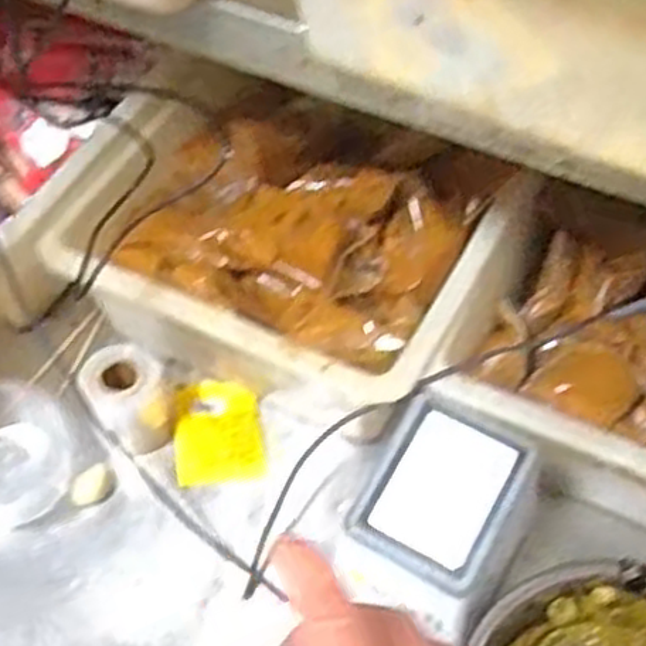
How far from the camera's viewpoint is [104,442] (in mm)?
676

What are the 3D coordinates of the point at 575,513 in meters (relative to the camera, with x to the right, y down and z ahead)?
(0.175, 0.132, 0.653)

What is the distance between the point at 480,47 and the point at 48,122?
0.512 metres

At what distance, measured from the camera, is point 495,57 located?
16.64 inches

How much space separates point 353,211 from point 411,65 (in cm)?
22.5

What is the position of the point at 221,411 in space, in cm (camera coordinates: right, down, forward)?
(-7.3, 6.5, 70.2)

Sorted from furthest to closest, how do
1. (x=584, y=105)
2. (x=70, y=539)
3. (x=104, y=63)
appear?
(x=104, y=63), (x=70, y=539), (x=584, y=105)

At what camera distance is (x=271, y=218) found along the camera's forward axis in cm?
65.5

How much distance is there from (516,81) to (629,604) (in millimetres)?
324

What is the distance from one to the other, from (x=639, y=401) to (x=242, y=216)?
0.305 metres

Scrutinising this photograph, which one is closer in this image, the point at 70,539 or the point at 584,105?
the point at 584,105

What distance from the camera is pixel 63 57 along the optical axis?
0.898 meters

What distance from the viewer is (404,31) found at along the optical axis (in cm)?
43.4

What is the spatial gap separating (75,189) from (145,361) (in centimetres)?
12.8

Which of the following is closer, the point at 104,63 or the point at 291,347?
the point at 291,347

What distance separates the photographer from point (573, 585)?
0.566 metres

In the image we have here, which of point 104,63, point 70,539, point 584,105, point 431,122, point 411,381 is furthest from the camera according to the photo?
point 104,63

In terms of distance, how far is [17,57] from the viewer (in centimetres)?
89.5

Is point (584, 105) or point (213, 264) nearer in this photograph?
point (584, 105)

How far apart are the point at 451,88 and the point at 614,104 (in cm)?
8.0

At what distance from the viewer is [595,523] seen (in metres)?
0.655

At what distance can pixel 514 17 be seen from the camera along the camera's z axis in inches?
15.64

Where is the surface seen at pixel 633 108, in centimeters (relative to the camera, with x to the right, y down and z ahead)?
(13.1, -9.0, 40.2)
